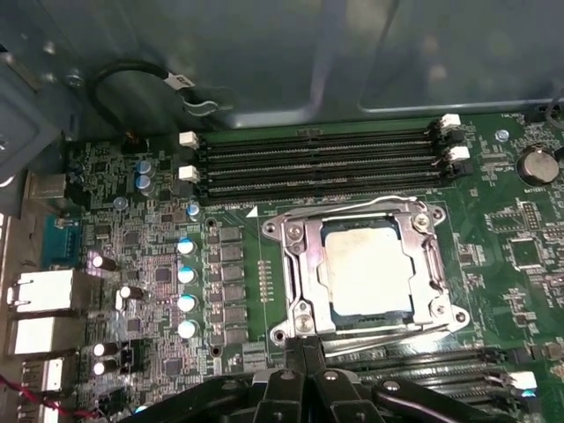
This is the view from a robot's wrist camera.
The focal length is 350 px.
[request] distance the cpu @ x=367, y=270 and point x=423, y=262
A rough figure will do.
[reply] 3 cm
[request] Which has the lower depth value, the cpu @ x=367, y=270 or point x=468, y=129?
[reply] The cpu @ x=367, y=270
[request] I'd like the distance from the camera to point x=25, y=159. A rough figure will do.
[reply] 15 cm
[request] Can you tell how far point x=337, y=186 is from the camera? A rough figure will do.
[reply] 20 cm
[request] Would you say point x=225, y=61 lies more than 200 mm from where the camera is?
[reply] No
